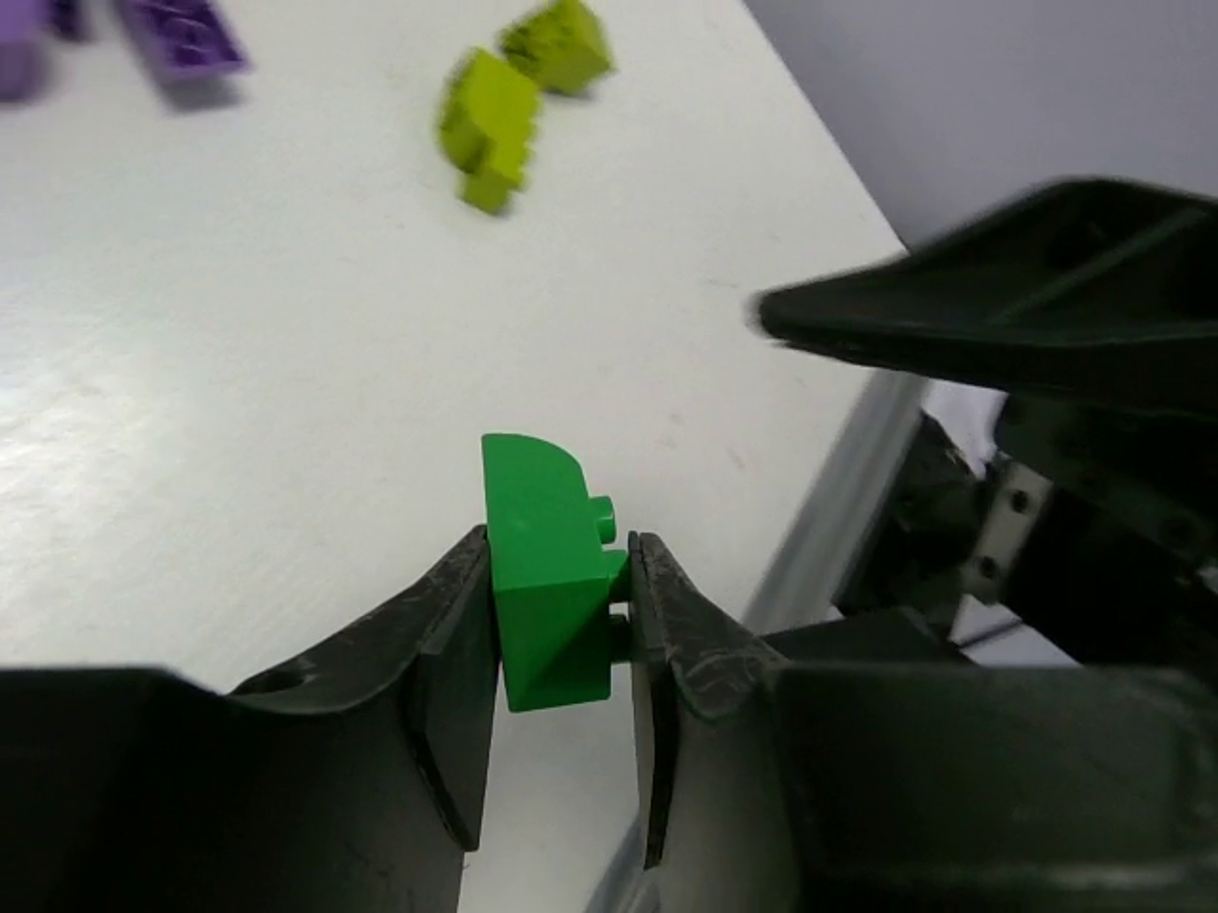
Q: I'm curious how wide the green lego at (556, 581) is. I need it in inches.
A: roughly 0.9in
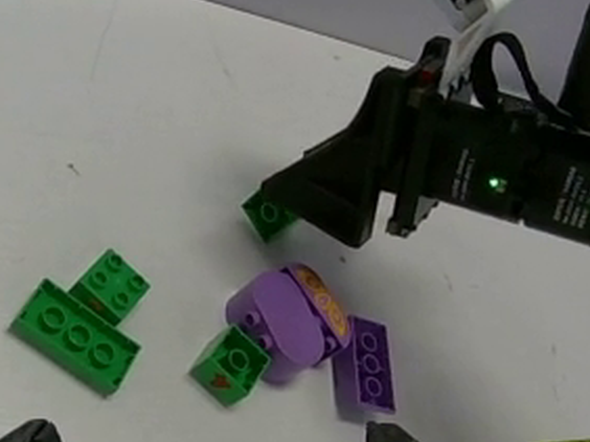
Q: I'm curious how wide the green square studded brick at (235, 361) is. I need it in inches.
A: roughly 1.4in
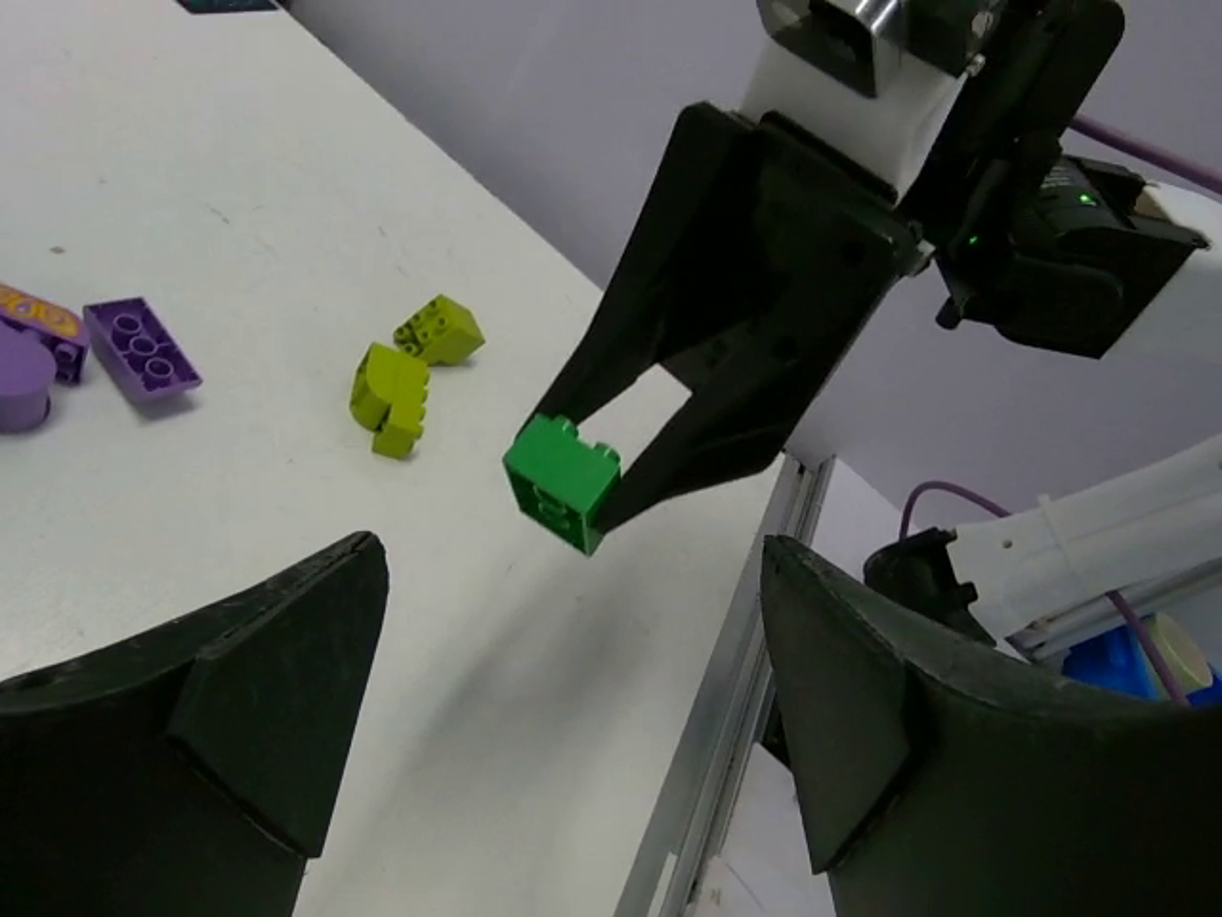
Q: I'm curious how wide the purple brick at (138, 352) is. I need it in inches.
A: roughly 1.5in
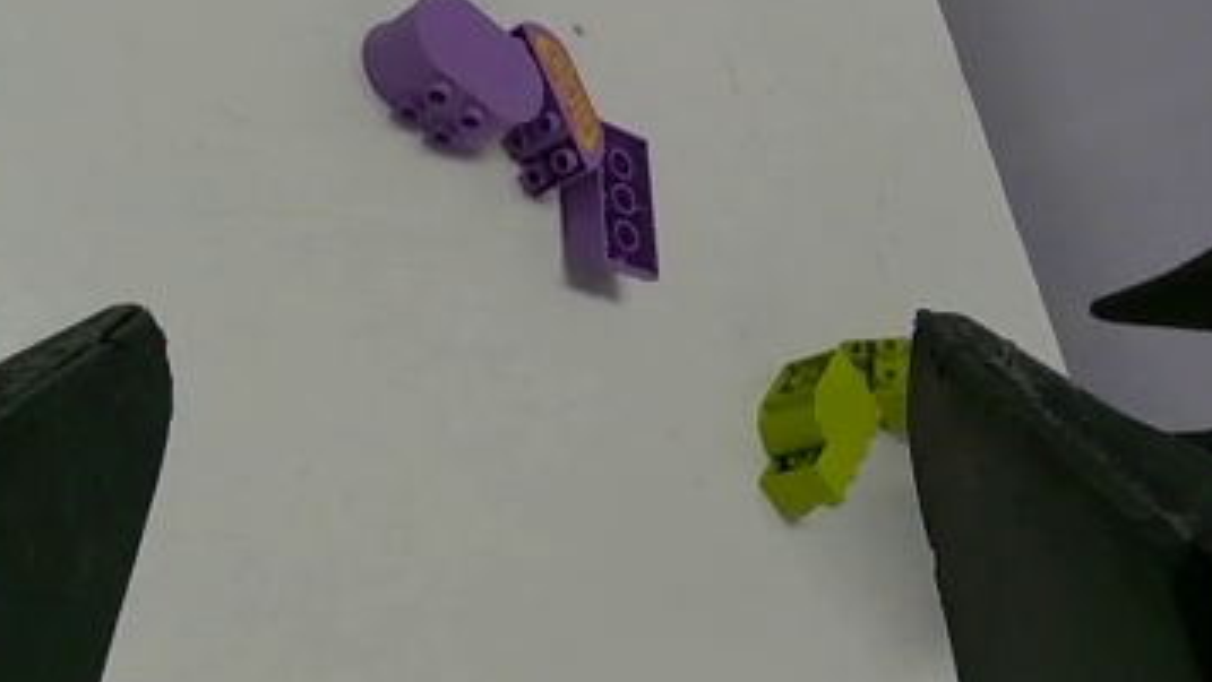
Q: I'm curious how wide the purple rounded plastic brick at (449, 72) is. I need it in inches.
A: roughly 2.0in
